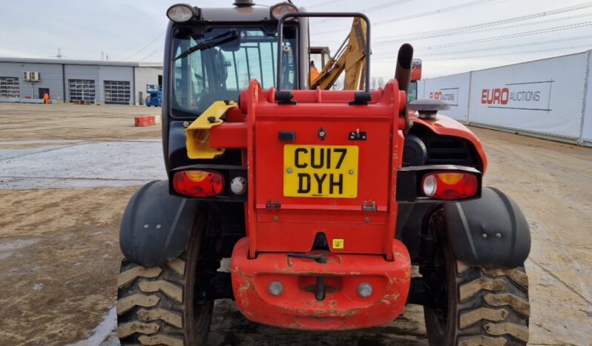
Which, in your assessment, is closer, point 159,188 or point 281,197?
point 281,197

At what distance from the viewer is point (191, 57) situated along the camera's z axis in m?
4.26

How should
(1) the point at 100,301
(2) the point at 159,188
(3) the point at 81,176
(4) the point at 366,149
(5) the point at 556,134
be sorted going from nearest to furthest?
(4) the point at 366,149 → (2) the point at 159,188 → (1) the point at 100,301 → (3) the point at 81,176 → (5) the point at 556,134

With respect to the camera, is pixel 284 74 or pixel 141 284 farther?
pixel 284 74

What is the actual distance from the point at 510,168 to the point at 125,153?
31.5ft

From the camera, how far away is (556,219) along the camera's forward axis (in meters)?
6.92

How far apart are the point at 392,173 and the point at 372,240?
0.36m

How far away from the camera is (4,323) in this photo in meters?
3.64

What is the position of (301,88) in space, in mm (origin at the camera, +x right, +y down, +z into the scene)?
(48, -729, 4324)

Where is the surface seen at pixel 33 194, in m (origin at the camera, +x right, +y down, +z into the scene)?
(-4.20, 0.35, 8.00)

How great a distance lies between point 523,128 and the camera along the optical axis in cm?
2017

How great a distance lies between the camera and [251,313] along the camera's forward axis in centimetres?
248

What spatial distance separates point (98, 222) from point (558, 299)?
5.26 metres

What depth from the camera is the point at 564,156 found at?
13.9m

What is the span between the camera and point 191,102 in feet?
14.0

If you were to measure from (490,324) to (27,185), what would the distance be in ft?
27.5

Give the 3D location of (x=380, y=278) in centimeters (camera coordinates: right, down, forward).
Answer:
(41, 50, 238)

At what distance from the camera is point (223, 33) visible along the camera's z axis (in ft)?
14.0

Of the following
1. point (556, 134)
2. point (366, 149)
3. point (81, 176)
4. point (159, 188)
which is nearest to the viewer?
point (366, 149)

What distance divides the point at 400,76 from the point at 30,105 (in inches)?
2201

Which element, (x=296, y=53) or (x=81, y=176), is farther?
(x=81, y=176)

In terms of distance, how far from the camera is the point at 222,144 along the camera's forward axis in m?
2.44

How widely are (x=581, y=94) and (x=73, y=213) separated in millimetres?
15692
